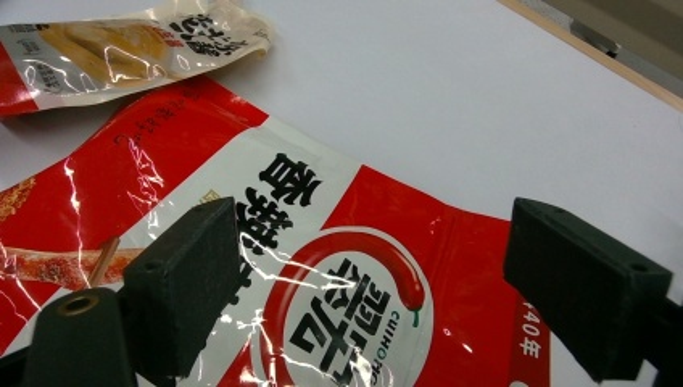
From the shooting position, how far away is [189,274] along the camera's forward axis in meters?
0.070

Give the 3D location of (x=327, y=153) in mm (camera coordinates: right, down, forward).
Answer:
(-7, -21, 190)

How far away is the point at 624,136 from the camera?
0.273 metres

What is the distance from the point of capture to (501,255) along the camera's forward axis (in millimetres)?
162

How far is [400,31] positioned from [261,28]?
0.408 ft

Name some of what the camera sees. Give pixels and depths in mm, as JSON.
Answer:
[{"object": "small pouch", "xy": [128, 44], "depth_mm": 169}]

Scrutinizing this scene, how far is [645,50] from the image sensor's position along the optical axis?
1.092 m

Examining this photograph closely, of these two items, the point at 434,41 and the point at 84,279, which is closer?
the point at 84,279

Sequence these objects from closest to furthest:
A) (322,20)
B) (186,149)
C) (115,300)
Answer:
(115,300) < (186,149) < (322,20)

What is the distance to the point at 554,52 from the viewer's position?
0.328 metres

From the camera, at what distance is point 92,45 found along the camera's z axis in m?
0.162

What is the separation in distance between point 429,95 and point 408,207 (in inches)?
4.10

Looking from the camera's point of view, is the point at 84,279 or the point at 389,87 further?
the point at 389,87

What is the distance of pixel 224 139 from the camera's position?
16.3 centimetres

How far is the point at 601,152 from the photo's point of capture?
25.4 centimetres

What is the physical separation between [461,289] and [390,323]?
1.44 inches

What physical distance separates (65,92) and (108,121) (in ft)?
0.071

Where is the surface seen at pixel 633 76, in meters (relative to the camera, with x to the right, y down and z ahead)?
(0.322, -0.128, 0.382)
